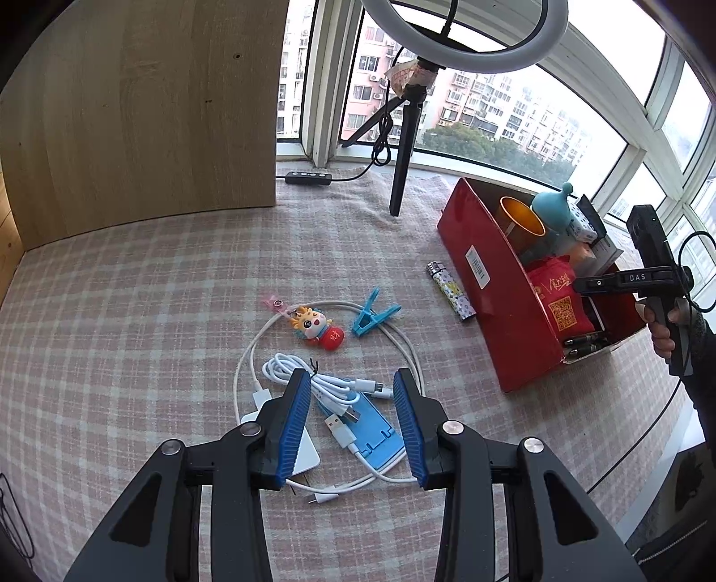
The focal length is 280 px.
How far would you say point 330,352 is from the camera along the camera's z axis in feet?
0.809

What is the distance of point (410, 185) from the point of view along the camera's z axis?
433 millimetres

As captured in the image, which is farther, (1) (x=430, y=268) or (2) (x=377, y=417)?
(1) (x=430, y=268)

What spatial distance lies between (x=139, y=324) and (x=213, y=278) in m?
0.099

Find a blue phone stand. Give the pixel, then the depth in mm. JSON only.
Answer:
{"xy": [372, 430], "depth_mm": 209}

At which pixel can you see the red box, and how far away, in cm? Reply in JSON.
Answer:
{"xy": [492, 291], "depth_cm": 26.5}

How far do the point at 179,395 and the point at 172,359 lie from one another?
0.122ft

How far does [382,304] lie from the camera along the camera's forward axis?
0.286 meters

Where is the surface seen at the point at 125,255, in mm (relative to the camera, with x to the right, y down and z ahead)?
(-300, -63, 263)

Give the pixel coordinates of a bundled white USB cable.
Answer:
[327, 385]

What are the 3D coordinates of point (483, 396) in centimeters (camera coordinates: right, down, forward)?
(13.0, 9.4, 24.4)

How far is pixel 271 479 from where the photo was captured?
0.064 m

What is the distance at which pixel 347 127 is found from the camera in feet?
1.358

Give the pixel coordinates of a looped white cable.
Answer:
[403,345]

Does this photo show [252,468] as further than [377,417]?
No

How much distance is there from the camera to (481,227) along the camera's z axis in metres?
0.274

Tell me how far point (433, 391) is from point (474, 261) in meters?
0.155

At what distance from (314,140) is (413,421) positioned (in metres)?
0.438

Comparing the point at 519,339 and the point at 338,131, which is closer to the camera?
the point at 519,339

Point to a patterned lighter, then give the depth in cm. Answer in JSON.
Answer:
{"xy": [450, 291], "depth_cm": 29.8}

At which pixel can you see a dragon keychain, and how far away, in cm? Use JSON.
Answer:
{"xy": [316, 327], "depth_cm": 23.8}

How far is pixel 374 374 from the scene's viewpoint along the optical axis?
0.242 m

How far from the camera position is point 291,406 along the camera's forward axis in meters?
0.093
